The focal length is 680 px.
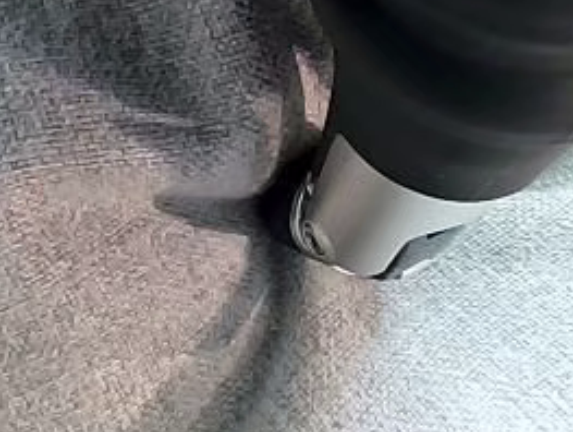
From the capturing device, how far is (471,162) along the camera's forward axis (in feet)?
0.263

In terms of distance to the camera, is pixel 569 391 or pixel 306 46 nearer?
pixel 306 46

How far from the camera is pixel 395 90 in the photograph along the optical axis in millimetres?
74

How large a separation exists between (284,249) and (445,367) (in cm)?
3.0

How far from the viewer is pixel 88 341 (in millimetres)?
89

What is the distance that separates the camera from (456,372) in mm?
108

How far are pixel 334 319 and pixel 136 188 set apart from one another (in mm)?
36

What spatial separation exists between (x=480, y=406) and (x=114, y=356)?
0.178ft

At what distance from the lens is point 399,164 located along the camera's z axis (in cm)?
8.2

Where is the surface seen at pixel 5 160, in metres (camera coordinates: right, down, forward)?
(-0.033, -0.007, 0.077)

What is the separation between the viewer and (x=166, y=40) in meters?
0.082

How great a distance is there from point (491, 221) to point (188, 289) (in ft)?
0.161

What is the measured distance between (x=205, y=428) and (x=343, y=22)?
0.059 meters

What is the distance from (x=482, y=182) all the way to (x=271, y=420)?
0.142ft

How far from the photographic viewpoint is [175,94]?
8.3cm

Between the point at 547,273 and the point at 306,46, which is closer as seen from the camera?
the point at 306,46

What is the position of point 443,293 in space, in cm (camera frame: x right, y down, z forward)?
(2.3, 1.1, 11.0)

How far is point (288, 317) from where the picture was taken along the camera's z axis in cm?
10.1

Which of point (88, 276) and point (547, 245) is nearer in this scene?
point (88, 276)

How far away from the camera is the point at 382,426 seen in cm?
10.2

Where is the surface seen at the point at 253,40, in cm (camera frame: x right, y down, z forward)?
(-0.4, -2.2, 8.5)
